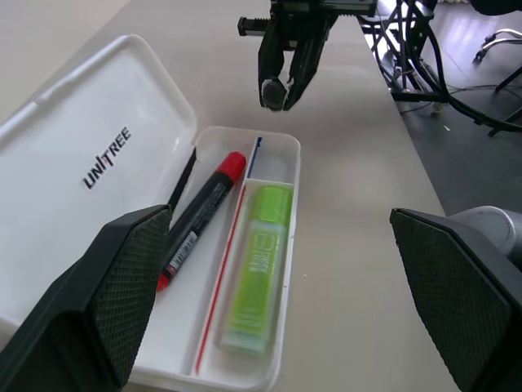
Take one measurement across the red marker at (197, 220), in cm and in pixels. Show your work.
Physical size ≈ 1.8 cm
Opposite edges: (183, 211), (206, 226)
Size in pixels = sqrt((206 - 183)^2 + (226 - 211)^2) = 27 px
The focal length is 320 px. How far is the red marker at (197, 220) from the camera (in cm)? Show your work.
Depth = focal length * physical size / size in pixels = 320 * 1.8 / 27 = 21.3 cm
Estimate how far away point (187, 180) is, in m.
0.25
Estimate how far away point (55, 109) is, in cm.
16.0
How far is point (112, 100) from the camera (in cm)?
19.6
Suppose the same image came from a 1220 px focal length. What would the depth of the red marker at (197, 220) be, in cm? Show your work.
Depth = focal length * physical size / size in pixels = 1220 * 1.8 / 27 = 81.3 cm
